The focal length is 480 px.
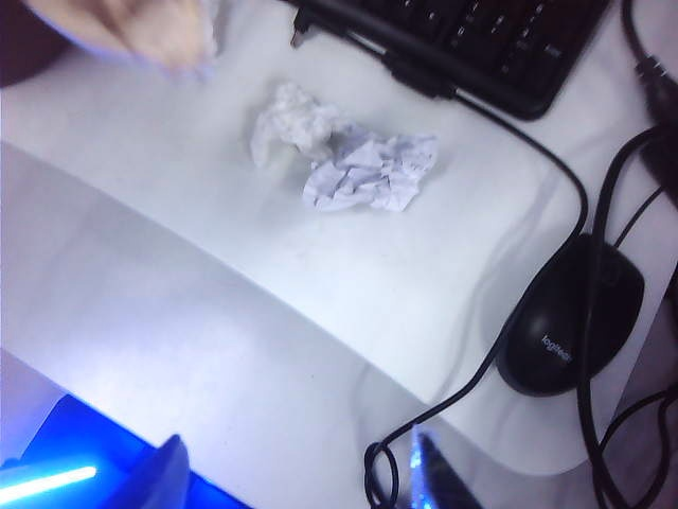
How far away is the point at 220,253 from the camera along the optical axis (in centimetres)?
32.9

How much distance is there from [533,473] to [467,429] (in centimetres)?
4.7

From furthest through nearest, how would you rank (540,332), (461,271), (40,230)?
(40,230), (461,271), (540,332)

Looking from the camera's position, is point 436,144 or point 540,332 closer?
point 540,332

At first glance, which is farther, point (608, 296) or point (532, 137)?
point (532, 137)

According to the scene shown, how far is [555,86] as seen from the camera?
0.329 metres

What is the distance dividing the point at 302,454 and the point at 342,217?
0.176m

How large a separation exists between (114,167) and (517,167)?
0.281 m

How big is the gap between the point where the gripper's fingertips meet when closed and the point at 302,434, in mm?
281

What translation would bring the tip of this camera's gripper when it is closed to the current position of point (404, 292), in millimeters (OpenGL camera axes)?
(49, 11, -227)

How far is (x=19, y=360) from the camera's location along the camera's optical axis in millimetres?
365

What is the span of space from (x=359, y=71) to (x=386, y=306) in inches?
6.72

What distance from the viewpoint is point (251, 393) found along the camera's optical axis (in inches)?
14.26

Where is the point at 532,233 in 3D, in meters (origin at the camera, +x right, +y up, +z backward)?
(0.127, 0.013, -0.329)

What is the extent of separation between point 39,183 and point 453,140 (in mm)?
323

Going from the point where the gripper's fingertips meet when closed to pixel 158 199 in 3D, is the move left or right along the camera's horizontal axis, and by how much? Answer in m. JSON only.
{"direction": "left", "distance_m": 0.120}

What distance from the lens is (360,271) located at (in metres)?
0.326

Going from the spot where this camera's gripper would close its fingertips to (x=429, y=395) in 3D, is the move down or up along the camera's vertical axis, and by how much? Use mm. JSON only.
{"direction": "down", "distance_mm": 55}

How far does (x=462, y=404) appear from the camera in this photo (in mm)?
310

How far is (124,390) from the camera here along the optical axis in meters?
0.361

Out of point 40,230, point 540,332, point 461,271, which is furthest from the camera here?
point 40,230

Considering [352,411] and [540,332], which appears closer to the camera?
[540,332]

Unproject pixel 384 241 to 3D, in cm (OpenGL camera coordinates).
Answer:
(2.7, 0.8, -32.9)

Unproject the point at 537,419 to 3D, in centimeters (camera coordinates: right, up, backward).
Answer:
(12.2, -10.5, -30.7)

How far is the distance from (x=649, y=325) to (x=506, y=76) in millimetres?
190

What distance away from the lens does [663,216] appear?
0.330m

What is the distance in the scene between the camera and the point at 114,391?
36.1cm
